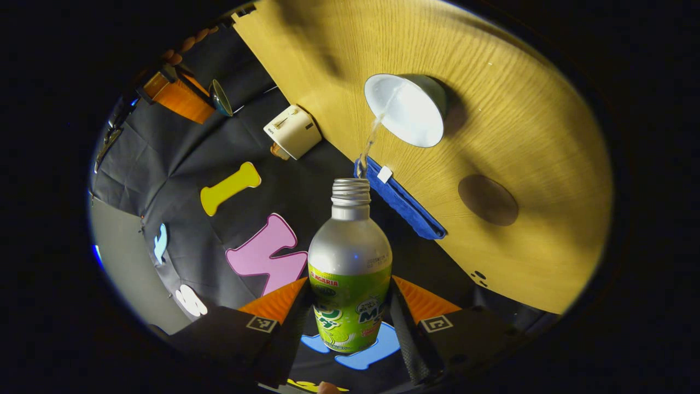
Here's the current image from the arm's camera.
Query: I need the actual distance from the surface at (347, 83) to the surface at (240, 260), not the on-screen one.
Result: approximately 660 mm
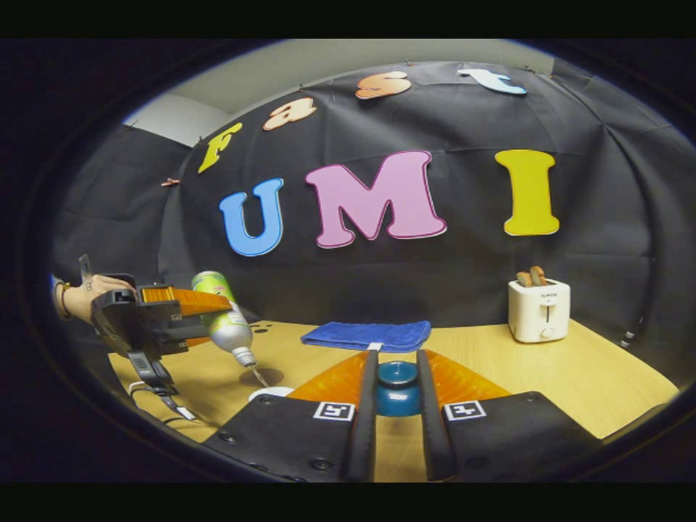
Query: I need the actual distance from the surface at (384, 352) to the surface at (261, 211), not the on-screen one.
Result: approximately 621 mm
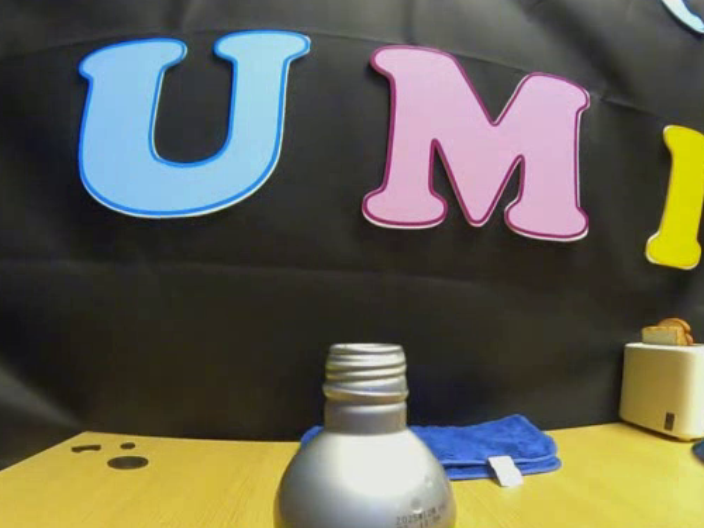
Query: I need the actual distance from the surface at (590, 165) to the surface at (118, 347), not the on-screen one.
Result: approximately 754 mm
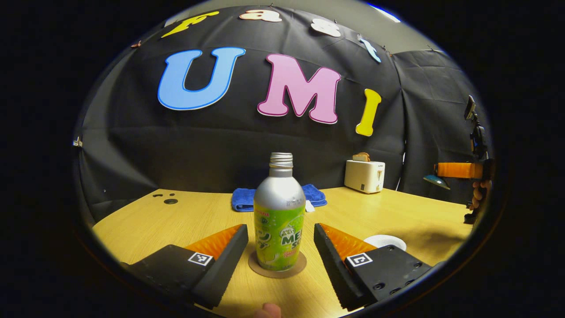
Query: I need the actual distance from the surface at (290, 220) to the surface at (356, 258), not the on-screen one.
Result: approximately 76 mm
